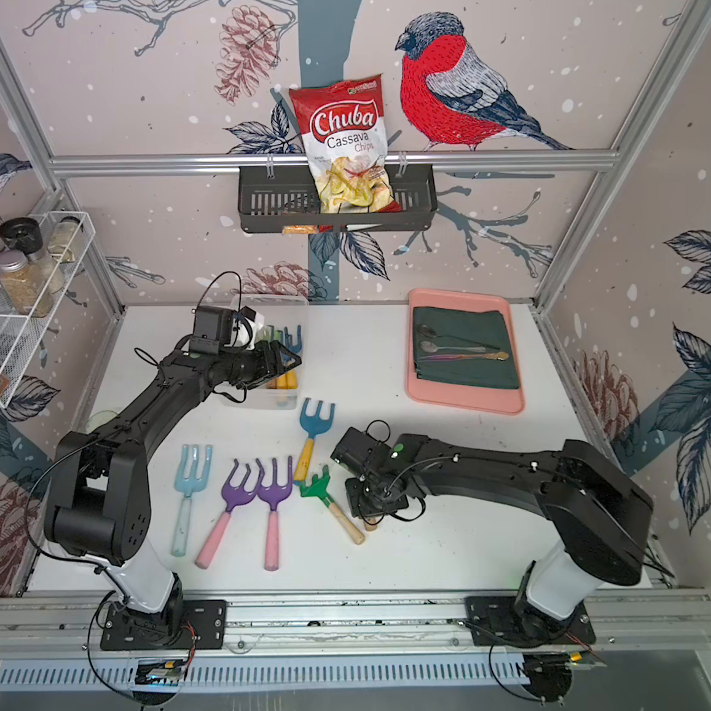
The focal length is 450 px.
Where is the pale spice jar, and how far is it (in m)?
(63, 242), 0.858 m
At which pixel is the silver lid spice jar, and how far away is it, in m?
(31, 292), 0.742 m
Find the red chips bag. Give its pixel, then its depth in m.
(343, 124), 0.830 m
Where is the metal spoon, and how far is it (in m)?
(427, 345), 1.110 m
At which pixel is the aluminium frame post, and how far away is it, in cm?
(13, 67), 81.5 cm
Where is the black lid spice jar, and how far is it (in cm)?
(23, 235), 74.0 cm
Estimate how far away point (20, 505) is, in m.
0.877
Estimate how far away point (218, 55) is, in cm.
82.3
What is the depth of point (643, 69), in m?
0.835
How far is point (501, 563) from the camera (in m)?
0.803
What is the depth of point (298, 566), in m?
0.803
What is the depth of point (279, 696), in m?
0.688
